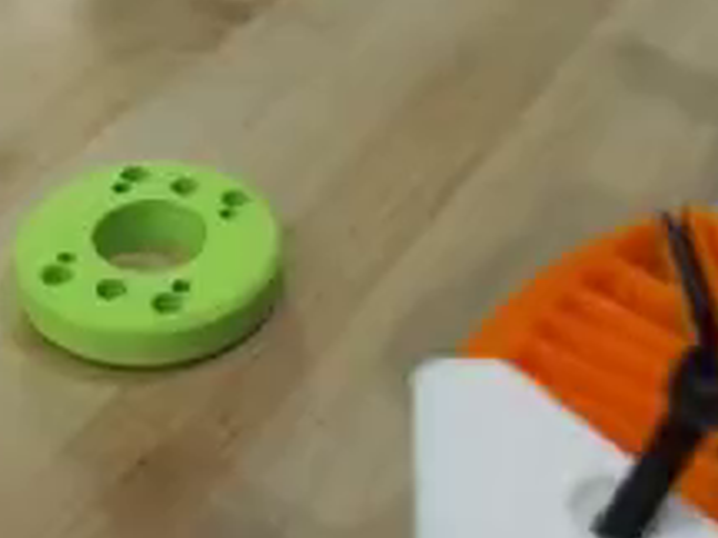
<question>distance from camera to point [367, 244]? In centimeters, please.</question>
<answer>44.7</answer>
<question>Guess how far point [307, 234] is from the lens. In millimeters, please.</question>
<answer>448</answer>
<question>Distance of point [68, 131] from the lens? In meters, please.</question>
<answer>0.487</answer>
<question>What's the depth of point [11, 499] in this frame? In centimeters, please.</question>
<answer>35.2</answer>
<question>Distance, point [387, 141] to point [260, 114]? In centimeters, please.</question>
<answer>5.5</answer>
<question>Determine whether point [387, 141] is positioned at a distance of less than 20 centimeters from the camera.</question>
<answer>No.</answer>
